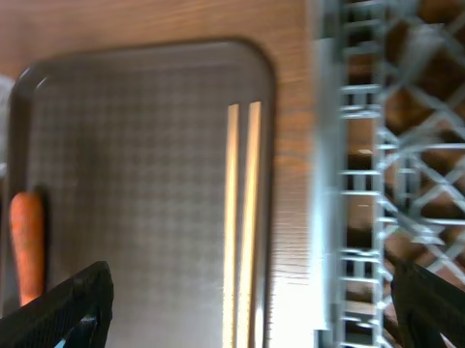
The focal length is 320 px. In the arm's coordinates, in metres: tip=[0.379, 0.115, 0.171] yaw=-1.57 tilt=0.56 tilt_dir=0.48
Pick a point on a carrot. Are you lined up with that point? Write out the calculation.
Carrot: pixel (27, 207)
Where the gripper would land: (315, 226)
Gap right in the picture: about -0.295 m
Gap up in the picture: about 0.011 m
Picture right, in the arm's axes = (cos(yaw), sin(yaw)) = (cos(-1.57), sin(-1.57)) = (0.001, -1.000)
Picture up, in the arm's axes = (-sin(yaw), cos(yaw)) = (1.000, 0.001)
Move = gap right * picture right + gap up * picture up = -0.295 * (0.001, -1.000) + 0.011 * (1.000, 0.001) = (0.011, 0.295) m
New position = tip + move = (0.379, 0.115) + (0.011, 0.295) = (0.390, 0.410) m
Length of the move = sqrt(0.011^2 + 0.295^2) = 0.295 m
Lined up (within 0.02 m)? 0.295 >= 0.02, so no
